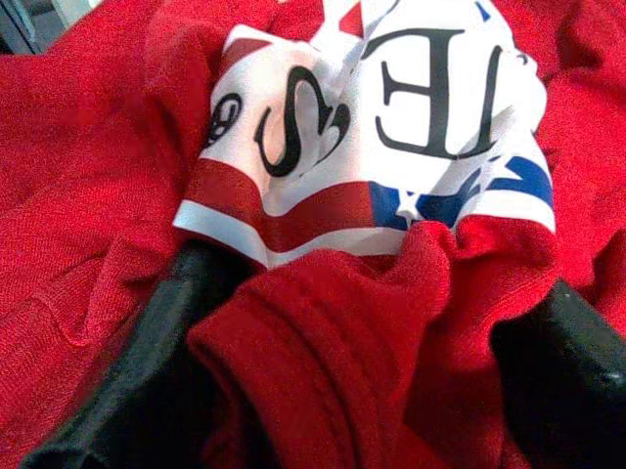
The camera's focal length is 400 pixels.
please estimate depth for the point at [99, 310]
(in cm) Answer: 7.8 cm
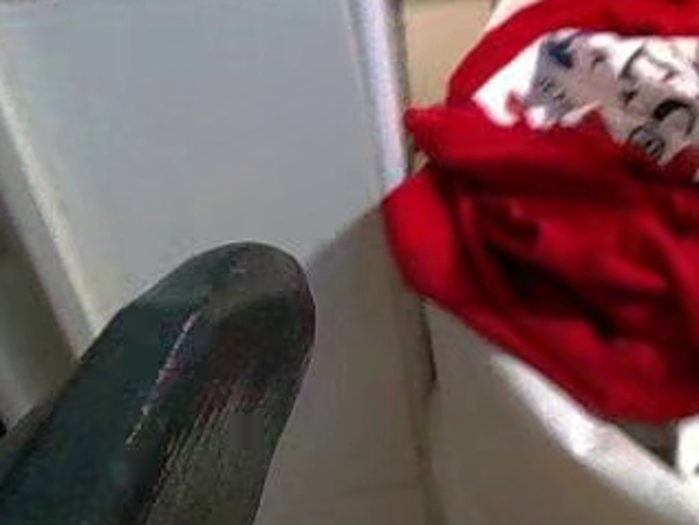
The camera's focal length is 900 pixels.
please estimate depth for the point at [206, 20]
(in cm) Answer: 32.5 cm
